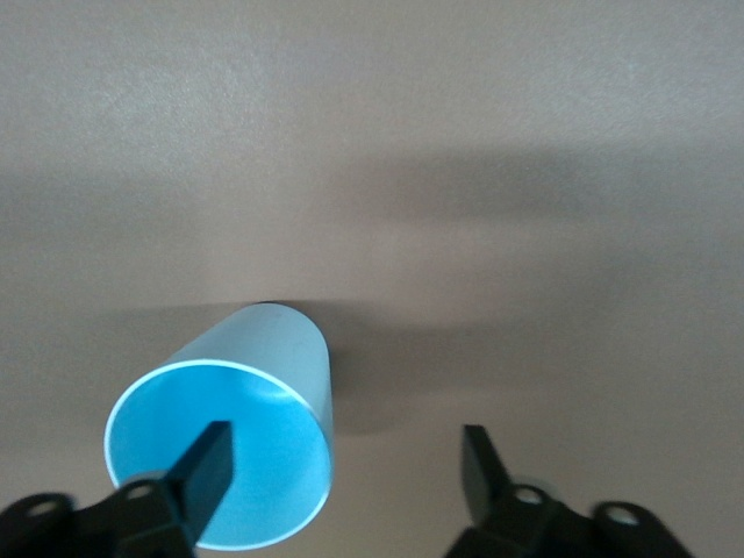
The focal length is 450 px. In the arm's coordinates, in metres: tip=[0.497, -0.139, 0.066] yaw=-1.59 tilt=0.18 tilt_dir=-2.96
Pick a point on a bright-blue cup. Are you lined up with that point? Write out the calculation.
Bright-blue cup: pixel (257, 372)
Where the gripper would land: (350, 367)
Offset right in the picture ≈ -0.027 m
Offset up in the picture ≈ 0.039 m
Picture right, in the arm's axes = (cos(yaw), sin(yaw)) = (cos(-1.59), sin(-1.59)) = (-0.019, -1.000)
Picture up, in the arm's axes = (-sin(yaw), cos(yaw)) = (1.000, -0.019)
Move = offset right * picture right + offset up * picture up = -0.027 * (-0.019, -1.000) + 0.039 * (1.000, -0.019) = (0.040, 0.026) m
Target = tip + move = (0.497, -0.139) + (0.040, 0.026) = (0.537, -0.113) m
Distance to move = sqrt(0.040^2 + 0.026^2) = 0.048 m
Lined up (within 0.02 m)? 0.048 >= 0.02, so no
